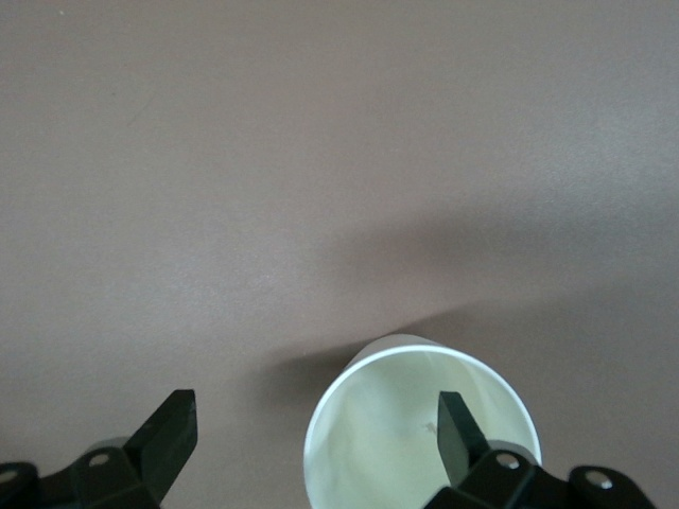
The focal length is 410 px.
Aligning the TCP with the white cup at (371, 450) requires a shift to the right.
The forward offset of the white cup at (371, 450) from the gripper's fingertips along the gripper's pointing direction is 3 cm.
